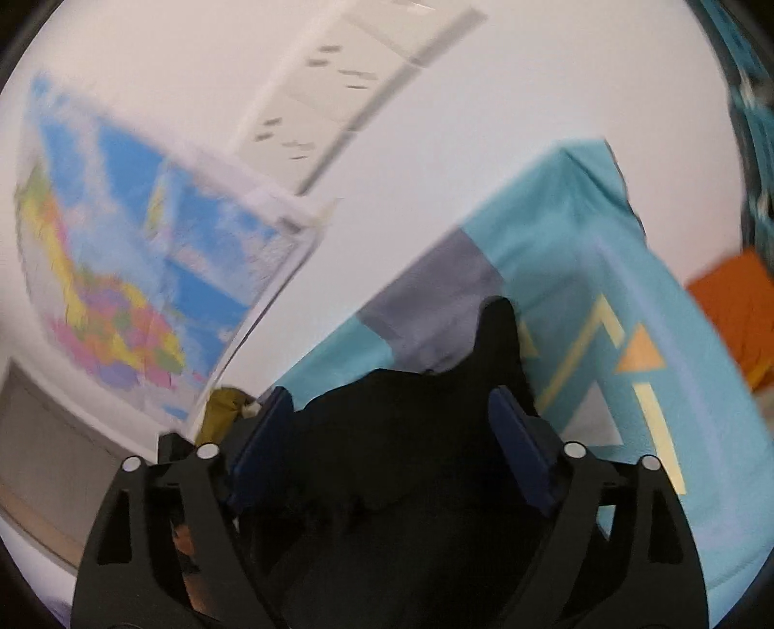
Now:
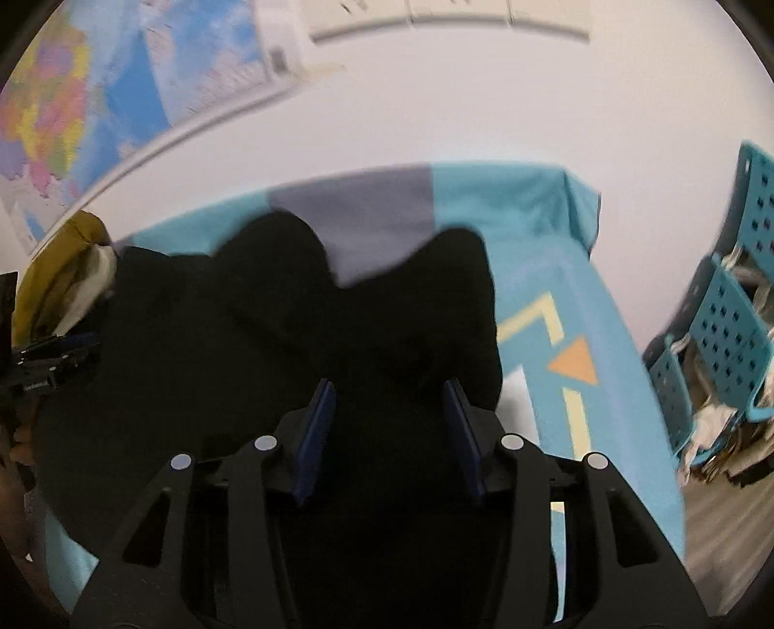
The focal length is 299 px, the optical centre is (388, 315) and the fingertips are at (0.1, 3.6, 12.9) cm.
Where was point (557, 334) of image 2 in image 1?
[617, 334]
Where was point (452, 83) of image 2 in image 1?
[425, 151]
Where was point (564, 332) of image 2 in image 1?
[623, 328]
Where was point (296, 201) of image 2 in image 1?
[382, 309]
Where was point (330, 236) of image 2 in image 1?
[424, 321]
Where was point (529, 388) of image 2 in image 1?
[606, 398]
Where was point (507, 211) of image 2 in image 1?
[543, 217]
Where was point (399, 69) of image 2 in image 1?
[379, 171]
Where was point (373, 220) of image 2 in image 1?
[447, 291]
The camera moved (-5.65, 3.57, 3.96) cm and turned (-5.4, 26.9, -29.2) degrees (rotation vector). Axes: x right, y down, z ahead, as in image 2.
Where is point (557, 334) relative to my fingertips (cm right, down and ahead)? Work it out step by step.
Match in image 1: (617, 334)
Lens distortion: too large to triangulate
Depth by eye ≈ 16.2 cm
Right of the camera ≈ 10.3 cm
Down from the camera ≈ 1.1 cm
Offset = (right, down, depth) - fingertips = (10.3, 1.1, 16.2) - (0.1, 3.6, 12.9) = (10.2, -2.5, 3.3) cm
Between the fingers? no
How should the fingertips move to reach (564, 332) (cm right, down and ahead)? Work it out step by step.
Match in image 1: (623, 328)
Lens distortion: too large to triangulate
Depth by eye ≈ 16.1 cm
Right of the camera ≈ 10.8 cm
Down from the camera ≈ 1.0 cm
Offset = (right, down, depth) - fingertips = (10.8, 1.0, 16.1) - (0.1, 3.6, 12.9) = (10.7, -2.6, 3.2) cm
Between the fingers? no
